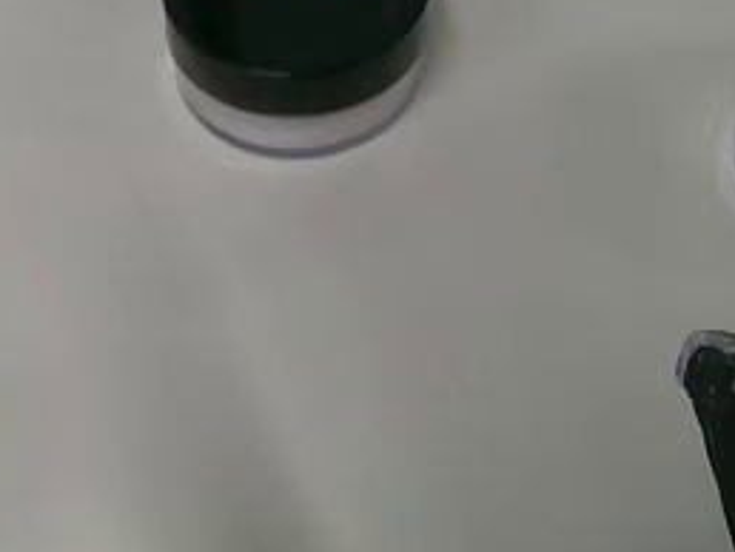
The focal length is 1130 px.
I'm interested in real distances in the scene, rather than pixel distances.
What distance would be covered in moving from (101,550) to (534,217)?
9.9cm

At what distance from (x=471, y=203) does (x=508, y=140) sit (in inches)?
0.65

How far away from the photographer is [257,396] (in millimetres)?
199

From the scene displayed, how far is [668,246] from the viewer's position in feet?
0.695

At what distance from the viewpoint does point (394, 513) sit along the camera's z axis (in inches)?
7.38

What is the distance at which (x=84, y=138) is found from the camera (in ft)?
0.747

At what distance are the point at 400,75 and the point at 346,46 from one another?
0.015m

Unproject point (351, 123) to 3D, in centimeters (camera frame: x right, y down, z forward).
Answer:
(-0.4, -3.0, 22.2)

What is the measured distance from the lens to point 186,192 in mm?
221

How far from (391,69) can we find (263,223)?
0.038 meters

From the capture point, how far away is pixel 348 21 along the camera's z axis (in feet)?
0.695

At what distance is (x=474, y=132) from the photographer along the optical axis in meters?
0.227

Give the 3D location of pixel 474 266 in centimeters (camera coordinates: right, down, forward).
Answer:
(1.9, -0.2, 21.1)

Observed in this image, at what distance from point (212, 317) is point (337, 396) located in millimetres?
28

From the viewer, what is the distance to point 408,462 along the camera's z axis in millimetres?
192

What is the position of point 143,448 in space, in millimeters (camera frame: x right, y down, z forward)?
(-39, 30, 194)

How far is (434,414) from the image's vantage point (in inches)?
7.73
